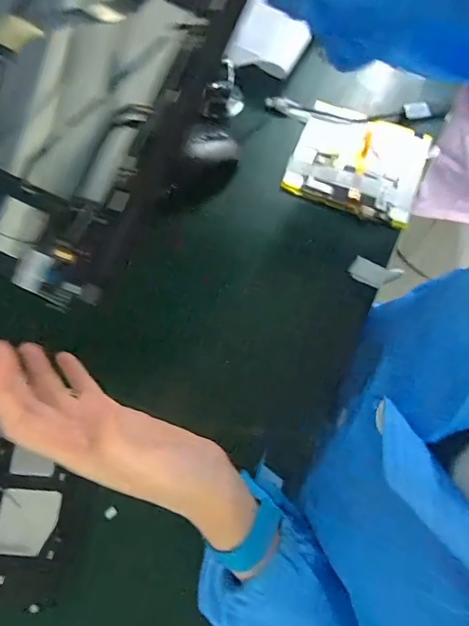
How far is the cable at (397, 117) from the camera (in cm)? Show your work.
Opposite edges: (265, 109), (446, 116)
Real span ~ 19.7 cm
Span in the image = sqrt((446 - 265)**2 + (116 - 109)**2) = 181 px
Focal length ~ 450 px
Distance from the camera = focal length * real span / span in the image = 450 * 19.7 / 181 = 49.0 cm
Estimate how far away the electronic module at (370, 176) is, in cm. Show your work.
Opposite edges: (296, 144), (418, 184)
Real span ~ 13.4 cm
Span in the image = sqrt((418 - 296)**2 + (184 - 144)**2) = 128 px
Distance from the camera = focal length * real span / span in the image = 450 * 13.4 / 128 = 47.1 cm
